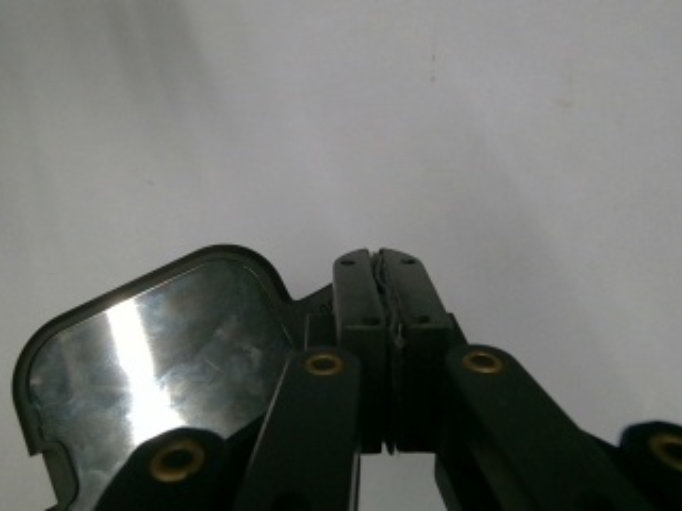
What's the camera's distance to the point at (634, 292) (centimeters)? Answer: Estimated at 21.6 centimeters.
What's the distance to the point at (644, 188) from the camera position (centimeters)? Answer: That's 23.2 centimeters.
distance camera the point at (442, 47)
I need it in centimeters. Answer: Estimated at 25.2 centimeters.
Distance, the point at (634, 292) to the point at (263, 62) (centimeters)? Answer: I'd say 21.6 centimeters.
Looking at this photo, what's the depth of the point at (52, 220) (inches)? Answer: That's 8.5 inches.
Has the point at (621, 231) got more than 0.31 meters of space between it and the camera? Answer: No
